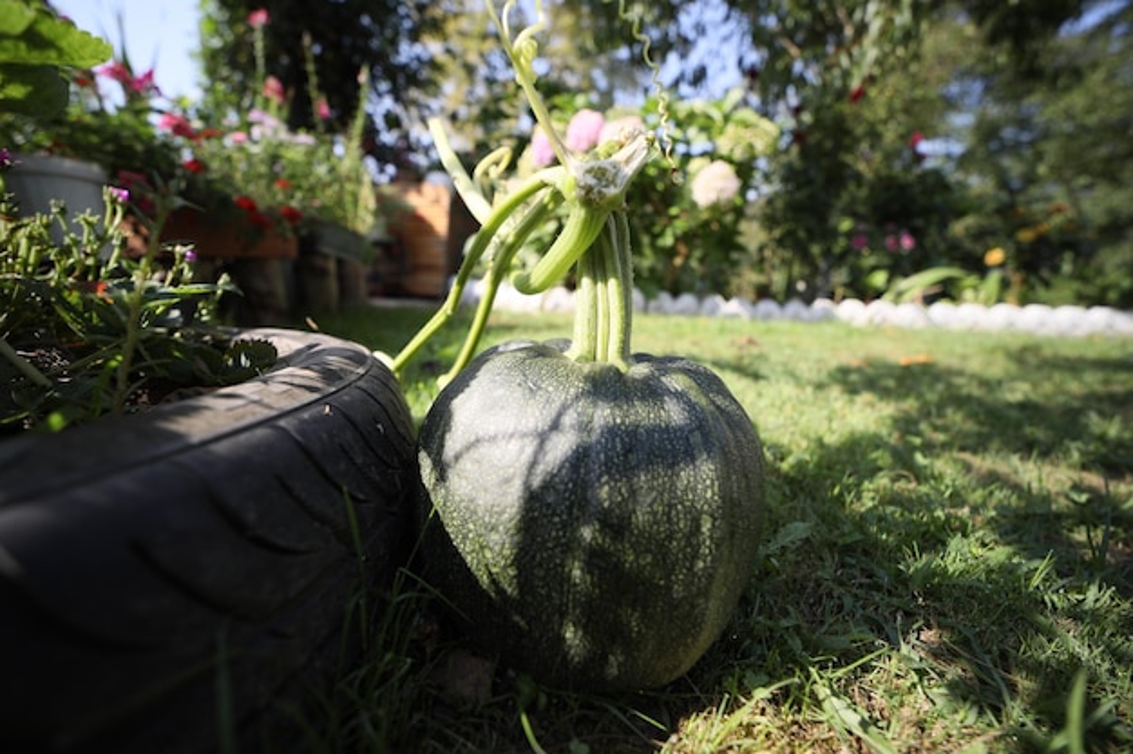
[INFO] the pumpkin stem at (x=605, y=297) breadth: 0.043 m.
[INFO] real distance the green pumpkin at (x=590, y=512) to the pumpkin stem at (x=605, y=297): 0.170 m.
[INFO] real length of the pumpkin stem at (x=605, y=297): 0.112 m.
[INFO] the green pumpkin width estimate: 0.235 m.
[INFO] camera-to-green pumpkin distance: 0.446 m.
